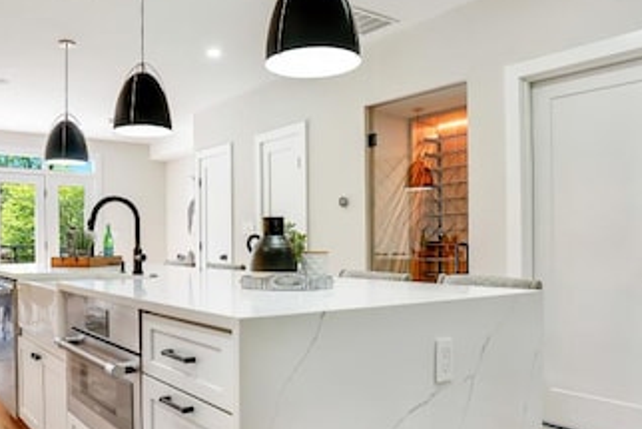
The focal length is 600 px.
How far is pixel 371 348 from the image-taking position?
59.6 inches

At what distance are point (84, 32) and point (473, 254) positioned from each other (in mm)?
3135

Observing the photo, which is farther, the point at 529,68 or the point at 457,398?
the point at 529,68

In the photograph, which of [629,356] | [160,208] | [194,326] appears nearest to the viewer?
[194,326]

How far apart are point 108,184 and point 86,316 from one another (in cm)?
703

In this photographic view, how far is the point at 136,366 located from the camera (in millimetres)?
1684

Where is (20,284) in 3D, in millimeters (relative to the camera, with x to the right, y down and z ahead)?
(-1624, 377, 3023)

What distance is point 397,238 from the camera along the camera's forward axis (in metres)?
5.19

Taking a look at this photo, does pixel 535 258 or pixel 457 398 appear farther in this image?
pixel 535 258

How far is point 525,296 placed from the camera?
2.01 m

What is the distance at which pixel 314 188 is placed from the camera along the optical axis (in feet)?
17.1

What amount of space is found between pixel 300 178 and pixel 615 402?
2.99 m

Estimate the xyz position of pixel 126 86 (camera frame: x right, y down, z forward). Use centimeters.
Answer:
(-105, -67, 315)

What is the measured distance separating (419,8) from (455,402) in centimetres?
304

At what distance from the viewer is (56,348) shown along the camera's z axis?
8.12 ft

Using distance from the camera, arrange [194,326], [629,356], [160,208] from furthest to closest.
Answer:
[160,208], [629,356], [194,326]

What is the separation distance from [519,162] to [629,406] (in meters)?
1.44

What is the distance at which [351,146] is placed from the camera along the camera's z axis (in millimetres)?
4868

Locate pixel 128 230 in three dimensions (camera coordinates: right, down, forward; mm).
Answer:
(-3065, 263, 9149)

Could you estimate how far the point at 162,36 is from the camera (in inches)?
177

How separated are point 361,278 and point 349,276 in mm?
114

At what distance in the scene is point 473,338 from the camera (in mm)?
1811
